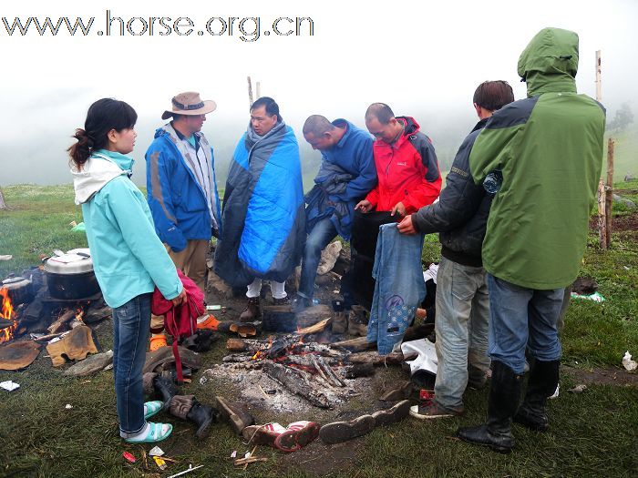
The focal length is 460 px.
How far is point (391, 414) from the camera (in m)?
3.67
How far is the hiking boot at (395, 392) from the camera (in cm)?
399.6
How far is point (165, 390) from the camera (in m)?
4.16
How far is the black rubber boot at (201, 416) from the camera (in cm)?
375.0
